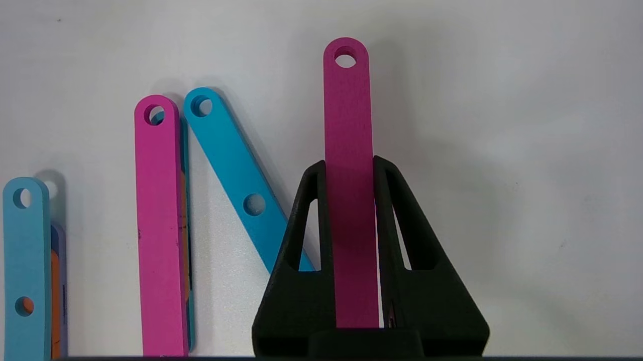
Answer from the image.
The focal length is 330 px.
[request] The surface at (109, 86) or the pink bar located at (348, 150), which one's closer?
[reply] The pink bar located at (348, 150)
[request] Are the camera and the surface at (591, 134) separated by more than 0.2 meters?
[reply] No
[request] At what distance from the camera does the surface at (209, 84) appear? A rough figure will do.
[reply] About 15 centimeters
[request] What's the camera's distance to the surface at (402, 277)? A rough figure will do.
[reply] About 8 centimeters
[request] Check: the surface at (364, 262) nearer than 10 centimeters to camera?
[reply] No
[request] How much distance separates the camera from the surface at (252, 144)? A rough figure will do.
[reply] About 15 centimeters
